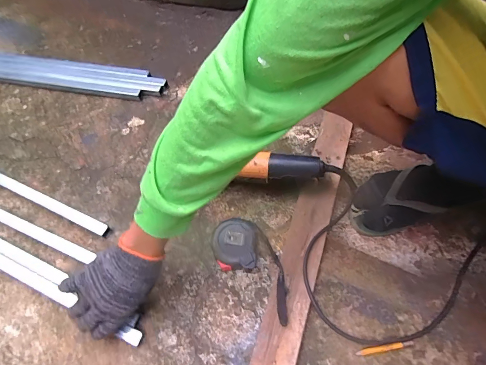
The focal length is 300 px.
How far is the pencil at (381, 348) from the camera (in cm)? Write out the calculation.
Edge pixels: (355, 353), (413, 343)
True size parallel to the image plane ≈ 8.5 cm
Size in pixels = √((413 − 355)² + (353 − 343)²) = 59 px
Distance = focal length × true size ÷ size in pixels = 300 × 8.5 ÷ 59 = 43.2 cm
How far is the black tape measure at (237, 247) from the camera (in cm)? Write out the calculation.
Edge pixels: (234, 218), (234, 269)
True size parallel to the image plane ≈ 8.8 cm
Size in pixels = 269 − 218 = 51 px
Distance = focal length × true size ÷ size in pixels = 300 × 8.8 ÷ 51 = 51.8 cm
